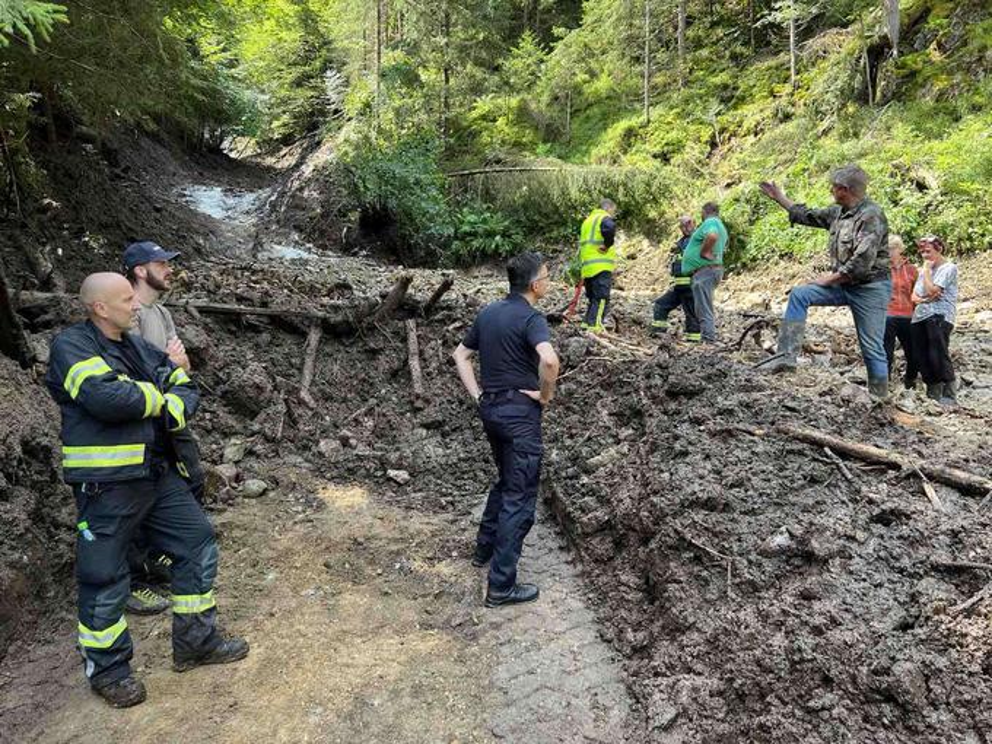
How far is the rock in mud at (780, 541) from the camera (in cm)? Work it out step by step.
Edges: (760, 546), (796, 546)
Actual size ≈ 20.9 cm
Size in the image = 796 - 760 = 36 px
Focal length ≈ 610 px
Depth = focal length * actual size / size in the image = 610 * 20.9 / 36 = 354.1 cm
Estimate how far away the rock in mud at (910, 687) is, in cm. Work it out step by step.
Edges: (907, 660), (907, 709)
Actual size ≈ 20.4 cm
Size in the image = 709 - 660 = 49 px
Depth = focal length * actual size / size in the image = 610 * 20.4 / 49 = 254.0 cm
